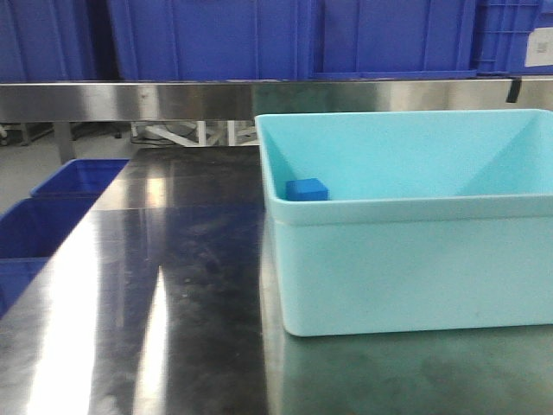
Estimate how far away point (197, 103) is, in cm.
66.6
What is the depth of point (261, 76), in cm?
74.0
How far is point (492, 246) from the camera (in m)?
0.257
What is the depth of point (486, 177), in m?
0.490
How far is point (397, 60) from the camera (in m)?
0.852
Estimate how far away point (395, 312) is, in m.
0.271
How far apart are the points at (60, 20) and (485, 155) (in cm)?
64.8
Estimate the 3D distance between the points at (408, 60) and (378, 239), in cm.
71.3
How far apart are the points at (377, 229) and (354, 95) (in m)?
0.482
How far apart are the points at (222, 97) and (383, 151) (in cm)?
30.5
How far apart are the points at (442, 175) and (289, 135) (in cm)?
18.3
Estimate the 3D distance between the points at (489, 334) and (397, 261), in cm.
9.5
